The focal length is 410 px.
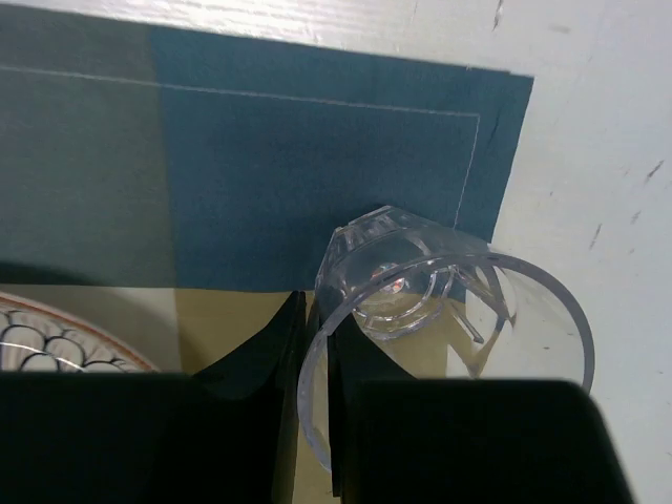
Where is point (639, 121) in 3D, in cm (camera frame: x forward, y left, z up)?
(21.3, -15.9, 7.2)

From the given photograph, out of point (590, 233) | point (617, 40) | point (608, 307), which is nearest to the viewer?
point (617, 40)

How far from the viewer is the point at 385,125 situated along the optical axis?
189 millimetres

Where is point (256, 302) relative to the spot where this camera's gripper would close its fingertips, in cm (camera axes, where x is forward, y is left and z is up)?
(6.0, 3.4, -0.6)

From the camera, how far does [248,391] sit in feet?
0.22

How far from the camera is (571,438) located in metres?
0.03

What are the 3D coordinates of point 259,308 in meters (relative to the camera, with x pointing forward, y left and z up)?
(0.211, 0.039, -0.026)

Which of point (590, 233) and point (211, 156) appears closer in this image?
point (211, 156)

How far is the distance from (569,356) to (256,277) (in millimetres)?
178

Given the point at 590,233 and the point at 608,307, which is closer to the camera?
the point at 590,233

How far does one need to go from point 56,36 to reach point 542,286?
24.2 centimetres

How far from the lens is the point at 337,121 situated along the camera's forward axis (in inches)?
7.29

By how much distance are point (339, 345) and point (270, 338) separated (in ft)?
0.06

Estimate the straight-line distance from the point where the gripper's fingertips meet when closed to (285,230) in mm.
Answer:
60

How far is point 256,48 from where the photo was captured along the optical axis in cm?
16.9

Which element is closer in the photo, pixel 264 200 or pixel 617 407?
pixel 264 200

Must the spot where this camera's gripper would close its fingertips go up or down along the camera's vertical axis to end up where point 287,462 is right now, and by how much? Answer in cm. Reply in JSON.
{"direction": "down", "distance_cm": 2.4}

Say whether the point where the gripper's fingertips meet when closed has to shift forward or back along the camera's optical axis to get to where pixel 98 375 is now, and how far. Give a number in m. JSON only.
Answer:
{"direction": "back", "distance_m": 0.115}

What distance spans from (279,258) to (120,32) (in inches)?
4.49

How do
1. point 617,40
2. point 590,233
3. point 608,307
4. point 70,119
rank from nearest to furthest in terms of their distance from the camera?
point 70,119 → point 617,40 → point 590,233 → point 608,307

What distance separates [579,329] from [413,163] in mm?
132

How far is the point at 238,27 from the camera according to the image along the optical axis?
166 millimetres

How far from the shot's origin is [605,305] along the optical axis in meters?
0.25

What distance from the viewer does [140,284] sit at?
0.639 ft

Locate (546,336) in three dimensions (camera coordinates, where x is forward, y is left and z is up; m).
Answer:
(0.223, -0.115, -0.043)

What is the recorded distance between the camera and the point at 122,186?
0.18 m
